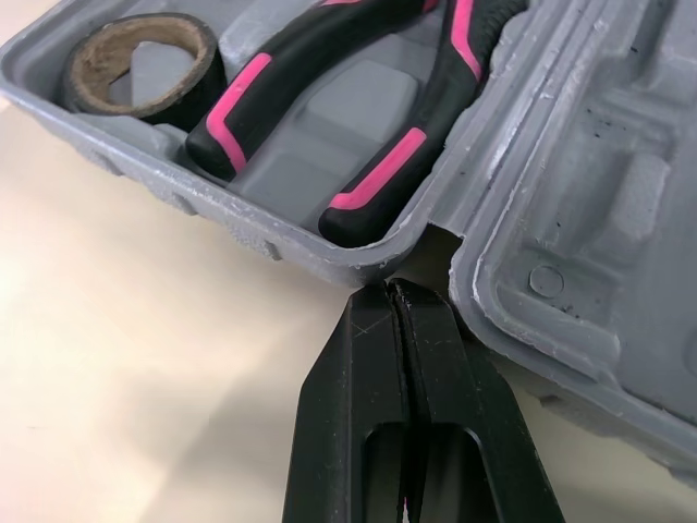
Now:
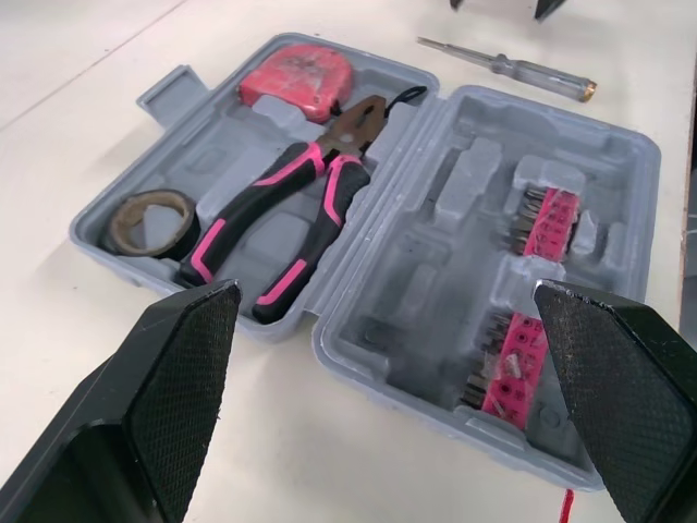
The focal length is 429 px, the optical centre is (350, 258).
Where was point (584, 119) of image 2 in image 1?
out of view
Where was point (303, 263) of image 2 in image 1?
[420, 135]
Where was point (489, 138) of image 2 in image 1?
out of view
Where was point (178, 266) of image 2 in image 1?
[183, 136]
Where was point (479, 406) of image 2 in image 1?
out of view
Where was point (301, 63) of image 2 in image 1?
out of view
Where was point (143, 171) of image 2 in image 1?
out of view
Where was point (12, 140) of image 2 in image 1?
out of view
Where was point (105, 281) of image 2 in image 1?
[62, 164]
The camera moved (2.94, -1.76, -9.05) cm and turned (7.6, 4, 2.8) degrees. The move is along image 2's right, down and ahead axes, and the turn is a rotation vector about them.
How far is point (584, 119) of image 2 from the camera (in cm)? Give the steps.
Same point in image 1: out of view, so can't triangulate
Depth ≈ 25.0 cm
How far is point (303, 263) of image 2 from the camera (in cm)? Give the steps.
Same point in image 1: (420, 135)
Lens distortion: small
Corrected for the turn = (420, 135) rotated by (-7.6, -4, -2.8) degrees = (383, 193)
Shift in x = 383 - 303 = 80 px
Pixels from centre = 383 - 350 = 33 px
Depth = (focal length × move right - pixels from centre × move ahead) / shift = (429 × 2.94 - 33 × (-9.05)) / 80 = (1261.26 - (-298.65)) / 80 = 1559.91 / 80 = 19.5 cm
